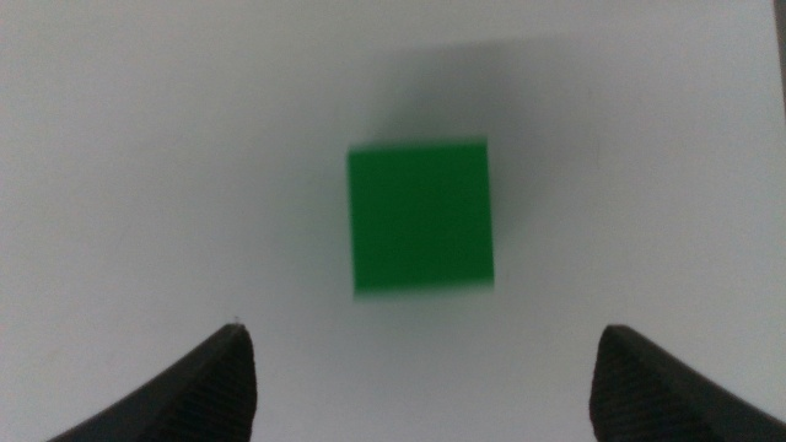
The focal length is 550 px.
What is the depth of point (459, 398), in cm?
25.5
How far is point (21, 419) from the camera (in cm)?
24.5
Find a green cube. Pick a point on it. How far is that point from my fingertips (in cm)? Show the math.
Where the fingertips would meet: at (424, 367), depth ~ 11.9 cm
Green cube: at (419, 182), depth ~ 18.5 cm
Forward = object depth - fingertip depth = 18.5 - 11.9 = 6.6 cm
Right of the fingertips ~ 0.2 cm
Down from the fingertips ~ -4.4 cm
Straight-line distance = sqrt(forward**2 + right**2 + down**2) = sqrt(6.6**2 + 0.2**2 + (-4.4)**2) = 7.9 cm
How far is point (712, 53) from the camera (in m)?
0.251
